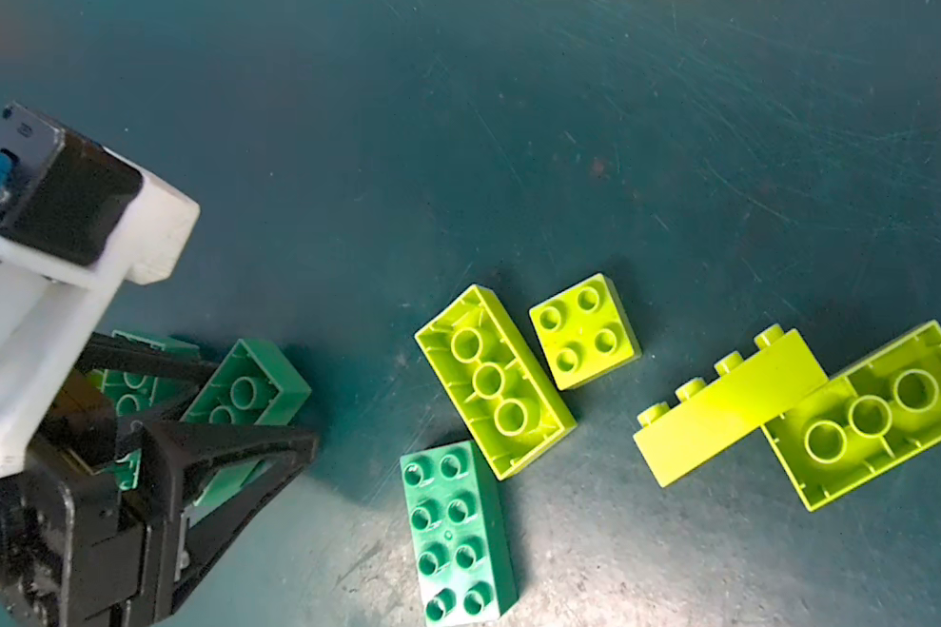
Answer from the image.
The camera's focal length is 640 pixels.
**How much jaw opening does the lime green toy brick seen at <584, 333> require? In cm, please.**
3.4 cm

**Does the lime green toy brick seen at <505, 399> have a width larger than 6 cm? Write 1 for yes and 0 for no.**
0

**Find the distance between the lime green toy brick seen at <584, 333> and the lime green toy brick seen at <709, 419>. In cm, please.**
5.7 cm

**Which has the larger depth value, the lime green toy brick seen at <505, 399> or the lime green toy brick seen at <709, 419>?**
the lime green toy brick seen at <505, 399>

